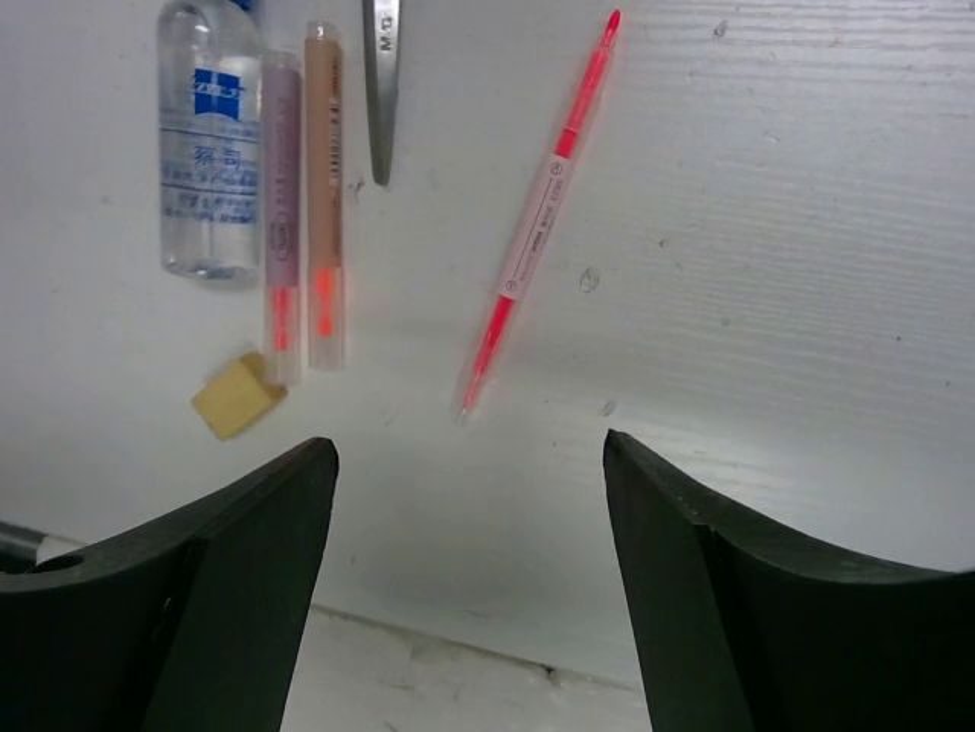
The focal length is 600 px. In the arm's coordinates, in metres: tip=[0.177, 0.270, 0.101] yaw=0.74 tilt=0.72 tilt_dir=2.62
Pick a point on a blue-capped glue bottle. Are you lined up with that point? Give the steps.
Blue-capped glue bottle: pixel (207, 38)
Spot straight below the gripper: (529, 383)
Error right in the image ≈ -0.097 m
Error up in the image ≈ 0.114 m
Image right, in the arm's axes = (cos(yaw), sin(yaw)) = (cos(0.74), sin(0.74)) = (0.738, 0.674)
Image up, in the arm's axes = (-sin(yaw), cos(yaw)) = (-0.674, 0.738)
Move = error right × image right + error up × image up = -0.097 × (0.738, 0.674) + 0.114 × (-0.674, 0.738) = (-0.148, 0.019) m
New position = tip + move = (0.177, 0.270) + (-0.148, 0.019) = (0.029, 0.289) m
Length of the move = √((-0.148)² + 0.019²) = 0.149 m
Lined up (within 0.02 m)? 0.149 ≥ 0.02, so no
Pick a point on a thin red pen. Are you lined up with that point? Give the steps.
Thin red pen: pixel (546, 197)
Spot straight below the gripper: (529, 383)
Error right in the image ≈ 0.006 m
Error up in the image ≈ 0.065 m
Image right, in the arm's axes = (cos(yaw), sin(yaw)) = (cos(0.74), sin(0.74)) = (0.738, 0.674)
Image up, in the arm's axes = (-sin(yaw), cos(yaw)) = (-0.674, 0.738)
Move = error right × image right + error up × image up = 0.006 × (0.738, 0.674) + 0.065 × (-0.674, 0.738) = (-0.039, 0.052) m
New position = tip + move = (0.177, 0.270) + (-0.039, 0.052) = (0.138, 0.322) m
Length of the move = √((-0.039)² + 0.052²) = 0.065 m
Lined up (within 0.02 m)? 0.065 ≥ 0.02, so no
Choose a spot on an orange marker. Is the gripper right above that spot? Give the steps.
Orange marker: pixel (323, 54)
Spot straight below the gripper: (529, 383)
Error right in the image ≈ -0.067 m
Error up in the image ≈ 0.113 m
Image right, in the arm's axes = (cos(yaw), sin(yaw)) = (cos(0.74), sin(0.74)) = (0.738, 0.674)
Image up, in the arm's axes = (-sin(yaw), cos(yaw)) = (-0.674, 0.738)
Move = error right × image right + error up × image up = -0.067 × (0.738, 0.674) + 0.113 × (-0.674, 0.738) = (-0.126, 0.038) m
New position = tip + move = (0.177, 0.270) + (-0.126, 0.038) = (0.051, 0.308) m
Length of the move = √((-0.126)² + 0.038²) = 0.132 m
Lined up (within 0.02 m)? 0.132 ≥ 0.02, so no
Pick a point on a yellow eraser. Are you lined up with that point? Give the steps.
Yellow eraser: pixel (235, 400)
Spot straight below the gripper: (529, 383)
Error right in the image ≈ -0.118 m
Error up in the image ≈ -0.010 m
Image right, in the arm's axes = (cos(yaw), sin(yaw)) = (cos(0.74), sin(0.74)) = (0.738, 0.674)
Image up, in the arm's axes = (-sin(yaw), cos(yaw)) = (-0.674, 0.738)
Move = error right × image right + error up × image up = -0.118 × (0.738, 0.674) + (-0.010) × (-0.674, 0.738) = (-0.080, -0.087) m
New position = tip + move = (0.177, 0.270) + (-0.080, -0.087) = (0.097, 0.183) m
Length of the move = √((-0.080)² + (-0.087)²) = 0.118 m
Lined up (within 0.02 m)? 0.118 ≥ 0.02, so no
